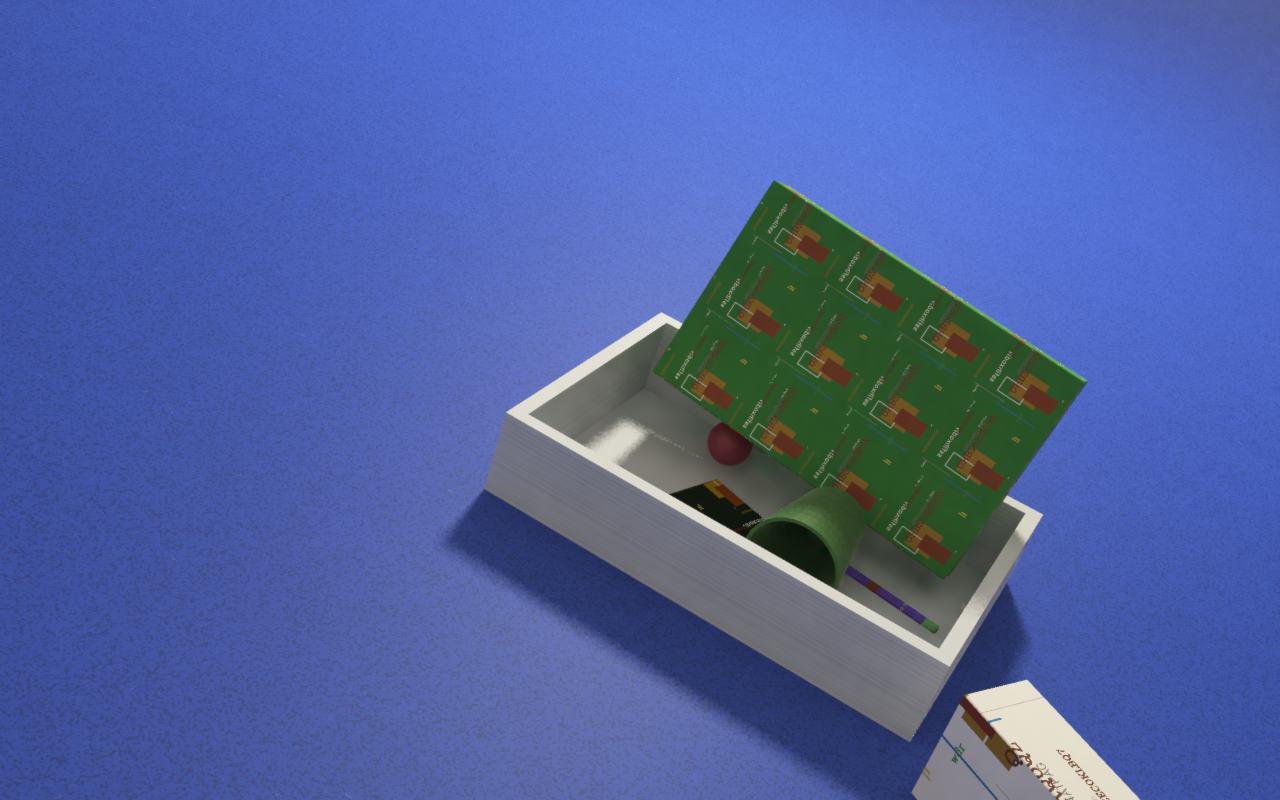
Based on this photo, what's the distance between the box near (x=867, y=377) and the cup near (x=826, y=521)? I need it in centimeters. Approximately 14.4 cm
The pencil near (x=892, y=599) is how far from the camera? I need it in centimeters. Approximately 119.2 cm
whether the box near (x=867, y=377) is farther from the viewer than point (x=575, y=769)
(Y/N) Y
